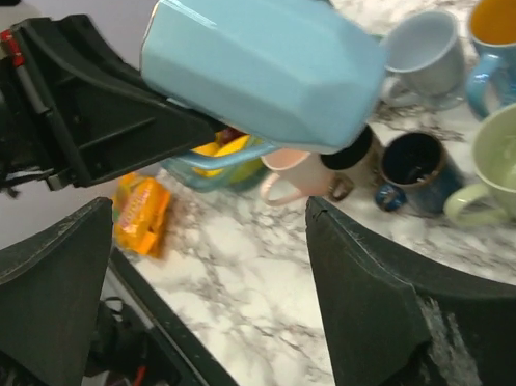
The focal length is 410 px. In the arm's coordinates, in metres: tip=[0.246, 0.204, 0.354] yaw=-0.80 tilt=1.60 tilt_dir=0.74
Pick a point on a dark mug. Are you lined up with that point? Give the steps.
Dark mug: at (405, 165)
Going straight down, the gripper lands at: (475, 381)
Error right in the picture ≈ 0.021 m (as if seen from straight overhead; perspective puts the point's pixel left of the landing spot)
Error up in the picture ≈ 0.198 m
Picture right, in the arm's axes = (cos(yaw), sin(yaw)) = (cos(-0.80), sin(-0.80)) = (0.697, -0.717)
Picture up, in the arm's axes = (-sin(yaw), cos(yaw)) = (0.717, 0.697)
Move = error right × picture right + error up × picture up = 0.021 × (0.697, -0.717) + 0.198 × (0.717, 0.697) = (0.157, 0.123) m
Target = tip + move = (0.246, 0.204) + (0.157, 0.123) = (0.403, 0.327) m
Length of the move = √(0.157² + 0.123²) = 0.199 m
Lined up (within 0.02 m)? 0.199 ≥ 0.02, so no
